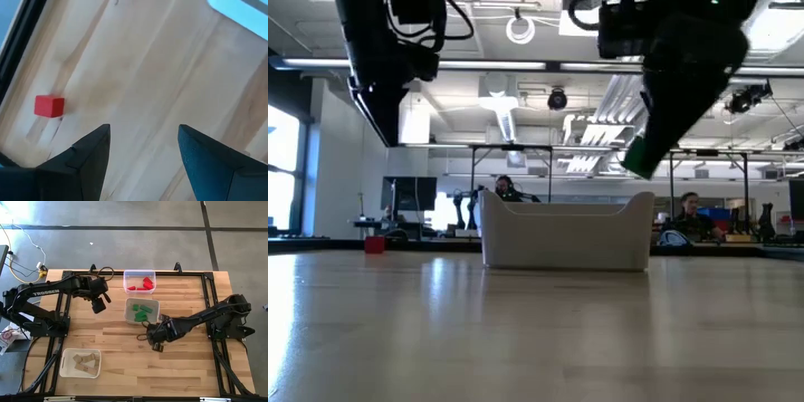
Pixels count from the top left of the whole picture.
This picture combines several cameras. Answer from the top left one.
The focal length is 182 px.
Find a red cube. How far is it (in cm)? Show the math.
Location: (50, 106)
Edge pixels: (35, 104), (63, 108)
Size in the image = sqrt((63 - 35)^2 + (108 - 104)^2) = 28 px
True size ≈ 4.1 cm
Distance = focal length * true size / size in the image = 182 * 4.1 / 28 = 26.6 cm
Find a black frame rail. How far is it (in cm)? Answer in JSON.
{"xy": [1, 72], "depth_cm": 29.1}
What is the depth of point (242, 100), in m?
0.24
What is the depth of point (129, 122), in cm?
26.9
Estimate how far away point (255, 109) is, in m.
0.23
